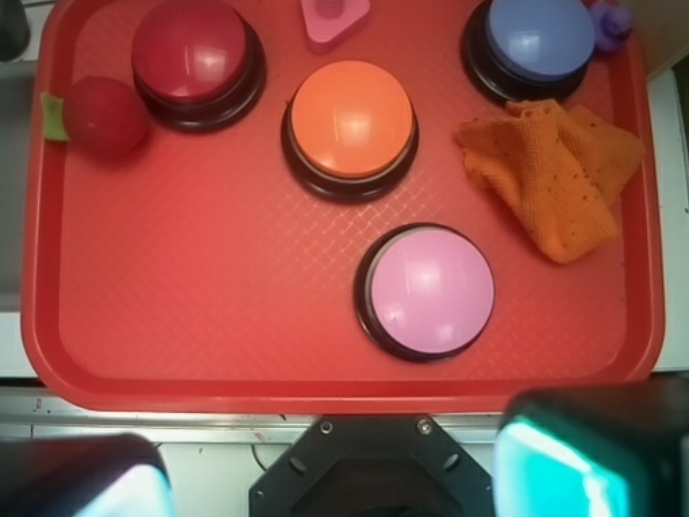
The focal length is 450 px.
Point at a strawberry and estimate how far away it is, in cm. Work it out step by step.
Pixel: (104, 115)
Opposite edges: (95, 77), (95, 154)
Span in pixels = 154 − 77 = 77 px
Physical span ≈ 4.5 cm
Distance from the camera = focal length × physical span / span in pixels = 450 × 4.5 / 77 = 26.3 cm
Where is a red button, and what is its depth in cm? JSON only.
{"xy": [196, 50], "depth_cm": 25.8}
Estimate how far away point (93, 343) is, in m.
0.28
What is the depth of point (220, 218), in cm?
28.5
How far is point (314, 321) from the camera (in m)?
0.28
